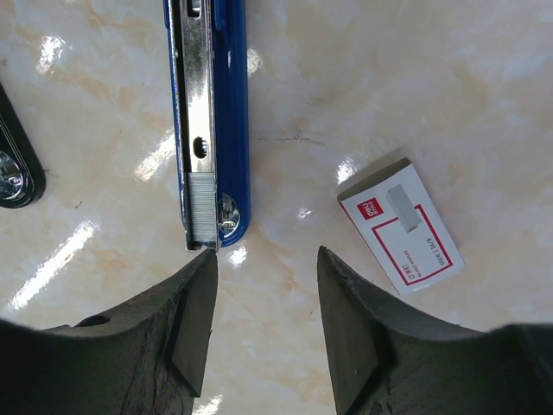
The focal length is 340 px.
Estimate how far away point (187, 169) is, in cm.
14.9
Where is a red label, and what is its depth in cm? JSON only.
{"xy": [369, 207], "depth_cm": 16.9}
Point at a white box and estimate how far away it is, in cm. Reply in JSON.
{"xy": [389, 207], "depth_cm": 16.7}
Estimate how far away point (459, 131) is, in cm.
16.6
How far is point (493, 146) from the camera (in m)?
0.168
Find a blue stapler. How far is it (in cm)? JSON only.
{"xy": [208, 52], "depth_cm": 13.0}
